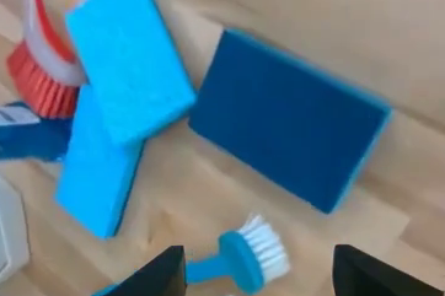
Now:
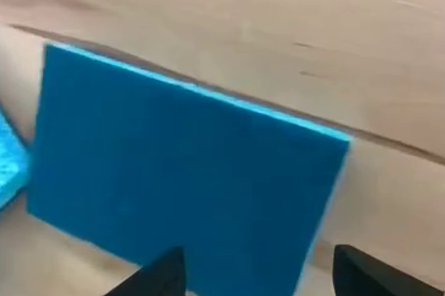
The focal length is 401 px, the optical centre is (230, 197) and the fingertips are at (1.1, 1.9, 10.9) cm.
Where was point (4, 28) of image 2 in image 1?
[197, 16]
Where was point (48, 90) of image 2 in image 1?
[218, 58]
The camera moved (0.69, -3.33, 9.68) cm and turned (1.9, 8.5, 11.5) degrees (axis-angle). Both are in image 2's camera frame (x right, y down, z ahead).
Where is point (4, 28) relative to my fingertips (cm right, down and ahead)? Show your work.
In image 1: (197, 16)
Lens distortion: small
Corrected for the turn = (197, 16) rotated by (-1.9, -8.5, -11.5) degrees = (102, 43)
Disparity in x = 102 - 4 = 98 px
Pixels from centre = 102 - 230 = -128 px
Depth = (focal length * move right - pixels from centre * move ahead) / disparity = (401 * 0.69 - (-128) * 9.68) / 98 = (276.69 - (-1239.04)) / 98 = 1515.73 / 98 = 15.5 cm
Right of the camera = (x - centre x) * depth / focal length = (4 - 230) * 15.5 / 401 = -8.7 cm
Down from the camera = (y - centre y) * depth / focal length = (28 - 197) * 15.5 / 401 = -6.5 cm
Offset = (right, down, depth) - fingertips = (-8.7, -6.5, 15.5) - (1.1, 1.9, 10.9) = (-9.8, -8.4, 4.6) cm
Between the fingers? no
